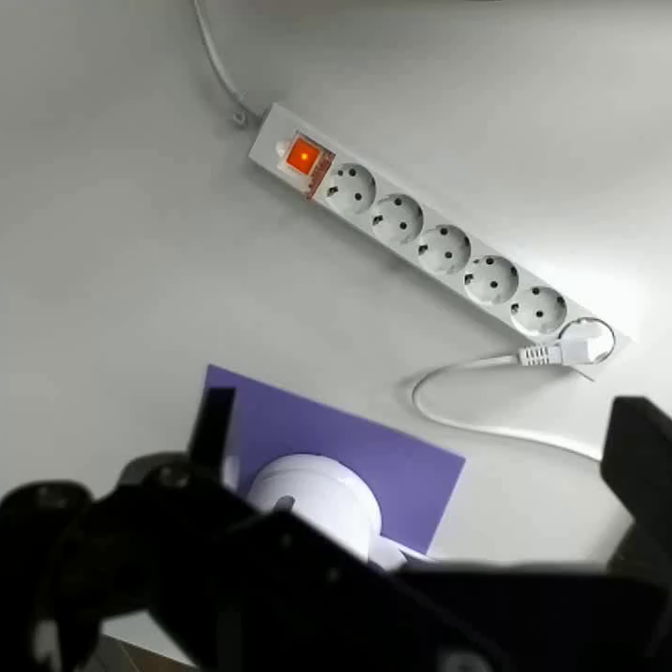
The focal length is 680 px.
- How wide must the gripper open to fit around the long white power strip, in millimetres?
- 44mm
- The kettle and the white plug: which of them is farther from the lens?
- the kettle
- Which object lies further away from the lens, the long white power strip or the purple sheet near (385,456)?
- the purple sheet
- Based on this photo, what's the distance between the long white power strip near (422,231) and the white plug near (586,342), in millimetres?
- 145mm
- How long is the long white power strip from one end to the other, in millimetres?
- 278mm
